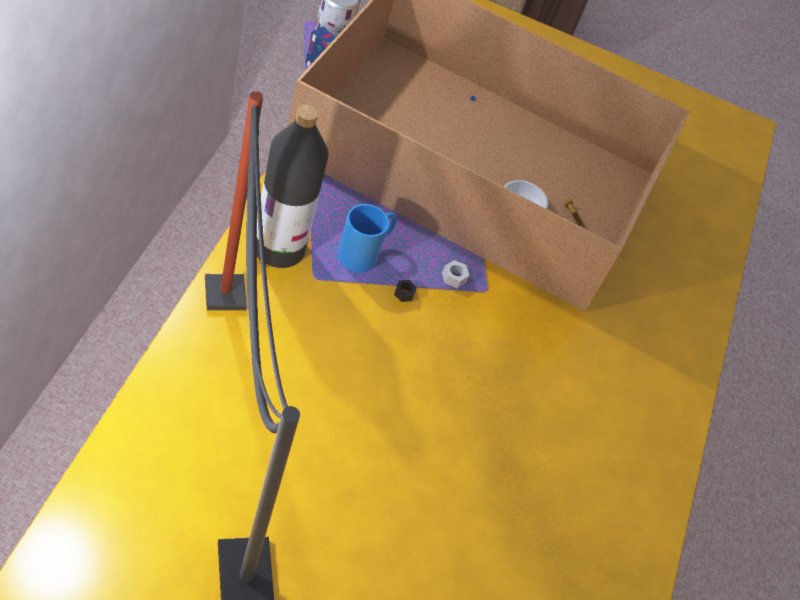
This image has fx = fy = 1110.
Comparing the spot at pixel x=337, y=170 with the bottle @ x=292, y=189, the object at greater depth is the spot at pixel x=337, y=170.
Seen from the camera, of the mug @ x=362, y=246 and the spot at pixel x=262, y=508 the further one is the mug @ x=362, y=246.
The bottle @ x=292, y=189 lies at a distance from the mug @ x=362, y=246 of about eighteen centimetres.
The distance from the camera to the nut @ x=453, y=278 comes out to one hundred eighty-six centimetres.
